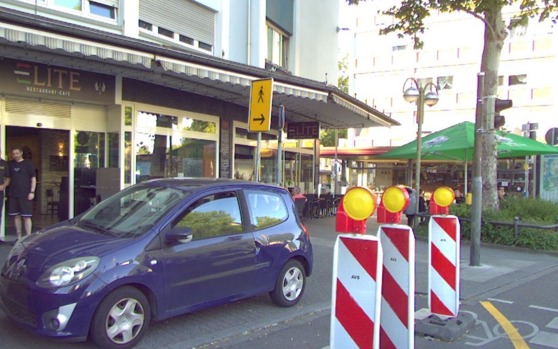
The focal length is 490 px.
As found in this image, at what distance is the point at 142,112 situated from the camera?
453 inches

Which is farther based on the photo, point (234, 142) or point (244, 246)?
point (234, 142)

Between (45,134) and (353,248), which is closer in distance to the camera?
(353,248)

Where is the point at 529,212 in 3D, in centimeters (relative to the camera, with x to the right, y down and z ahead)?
(599, 89, 1269)

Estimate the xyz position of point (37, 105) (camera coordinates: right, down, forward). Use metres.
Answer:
(-5.11, -1.41, 9.81)

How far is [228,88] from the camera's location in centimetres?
1260

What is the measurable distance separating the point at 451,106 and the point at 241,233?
30863 millimetres

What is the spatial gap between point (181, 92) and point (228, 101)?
2022 millimetres

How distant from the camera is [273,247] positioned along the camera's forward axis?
558 centimetres

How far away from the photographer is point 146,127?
11.1m

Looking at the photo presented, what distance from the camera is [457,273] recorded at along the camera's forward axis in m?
8.25

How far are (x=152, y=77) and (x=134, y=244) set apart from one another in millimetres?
7540

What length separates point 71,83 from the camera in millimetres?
9666

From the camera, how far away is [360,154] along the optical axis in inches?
1354

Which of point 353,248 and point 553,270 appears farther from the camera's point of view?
point 353,248

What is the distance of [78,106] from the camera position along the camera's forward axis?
1052 centimetres

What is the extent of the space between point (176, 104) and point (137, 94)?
4.54 feet

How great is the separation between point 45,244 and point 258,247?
88.3 inches

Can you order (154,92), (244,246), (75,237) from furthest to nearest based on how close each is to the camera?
(154,92) → (244,246) → (75,237)

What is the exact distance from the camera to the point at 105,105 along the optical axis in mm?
11007

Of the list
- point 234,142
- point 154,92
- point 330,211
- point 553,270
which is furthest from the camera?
point 330,211

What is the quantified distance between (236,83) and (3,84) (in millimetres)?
5369

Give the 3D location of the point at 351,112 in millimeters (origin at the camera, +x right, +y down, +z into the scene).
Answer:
(2492, -2119, 17822)
